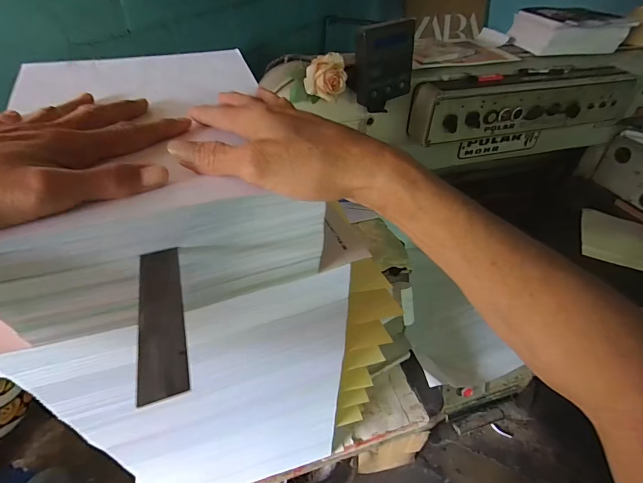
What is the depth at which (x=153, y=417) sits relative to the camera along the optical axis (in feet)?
1.298

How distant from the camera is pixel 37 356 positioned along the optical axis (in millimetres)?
266

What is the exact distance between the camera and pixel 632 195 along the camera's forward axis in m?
1.132

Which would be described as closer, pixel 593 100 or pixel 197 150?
pixel 197 150

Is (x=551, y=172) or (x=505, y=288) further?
(x=551, y=172)

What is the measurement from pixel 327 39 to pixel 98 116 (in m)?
2.554

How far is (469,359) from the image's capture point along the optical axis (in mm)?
826

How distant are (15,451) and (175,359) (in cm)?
106.0

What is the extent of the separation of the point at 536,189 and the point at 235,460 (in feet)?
4.335

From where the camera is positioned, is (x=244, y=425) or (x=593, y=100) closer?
(x=244, y=425)

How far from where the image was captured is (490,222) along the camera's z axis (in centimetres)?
21.9

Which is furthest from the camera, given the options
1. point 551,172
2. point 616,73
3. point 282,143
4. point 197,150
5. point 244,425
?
point 551,172

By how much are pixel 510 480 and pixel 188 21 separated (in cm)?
223.5

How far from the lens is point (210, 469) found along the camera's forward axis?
0.618 meters

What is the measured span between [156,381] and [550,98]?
104.1 centimetres

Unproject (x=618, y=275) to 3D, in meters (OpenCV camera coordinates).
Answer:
(0.941, 0.106, 1.116)

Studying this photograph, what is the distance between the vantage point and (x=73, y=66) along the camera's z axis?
354mm

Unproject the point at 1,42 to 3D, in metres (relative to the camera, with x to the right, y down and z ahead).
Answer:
(-0.720, -0.448, 0.785)

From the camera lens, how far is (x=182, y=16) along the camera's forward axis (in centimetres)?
135.7

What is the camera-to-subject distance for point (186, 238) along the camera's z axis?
226 millimetres

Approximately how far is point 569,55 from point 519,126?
0.891 feet

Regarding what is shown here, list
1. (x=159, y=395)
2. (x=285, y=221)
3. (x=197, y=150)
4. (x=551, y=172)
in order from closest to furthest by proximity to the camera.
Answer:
(x=159, y=395), (x=197, y=150), (x=285, y=221), (x=551, y=172)

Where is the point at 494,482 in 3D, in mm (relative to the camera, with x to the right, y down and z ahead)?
(690, 959, 1435)
